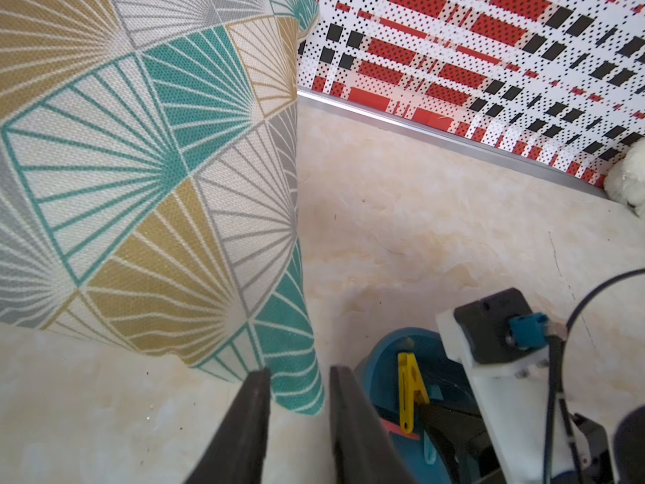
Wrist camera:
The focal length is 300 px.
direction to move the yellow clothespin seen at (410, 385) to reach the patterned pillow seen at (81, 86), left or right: left
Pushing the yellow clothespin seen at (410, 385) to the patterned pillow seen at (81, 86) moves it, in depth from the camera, closer
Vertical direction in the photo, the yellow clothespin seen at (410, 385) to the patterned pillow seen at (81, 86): up.
